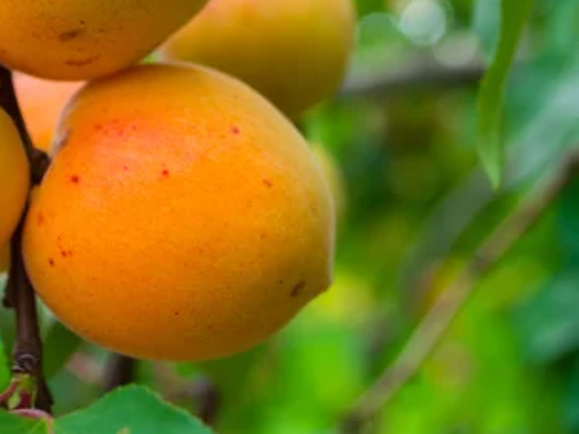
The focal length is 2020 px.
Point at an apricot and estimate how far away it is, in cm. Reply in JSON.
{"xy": [179, 217], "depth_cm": 31.9}
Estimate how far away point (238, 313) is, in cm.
32.3
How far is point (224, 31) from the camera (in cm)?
42.1
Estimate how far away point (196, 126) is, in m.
0.327
